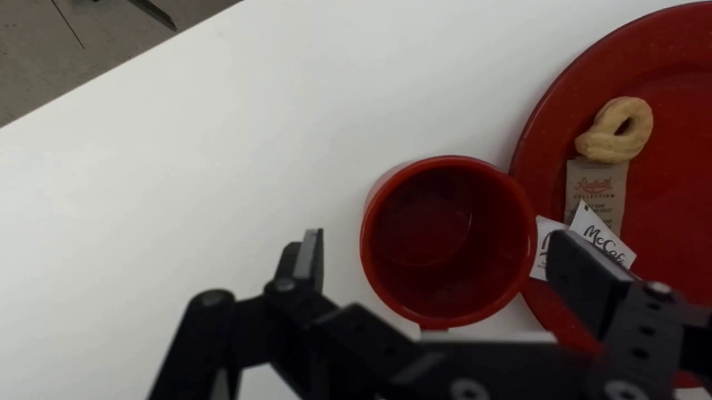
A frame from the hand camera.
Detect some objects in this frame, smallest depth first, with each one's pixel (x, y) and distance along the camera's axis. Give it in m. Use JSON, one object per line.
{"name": "red plate", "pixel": [663, 58], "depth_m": 0.264}
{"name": "brown sugar packet", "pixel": [602, 186], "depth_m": 0.283}
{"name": "red mug", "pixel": [446, 242], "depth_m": 0.293}

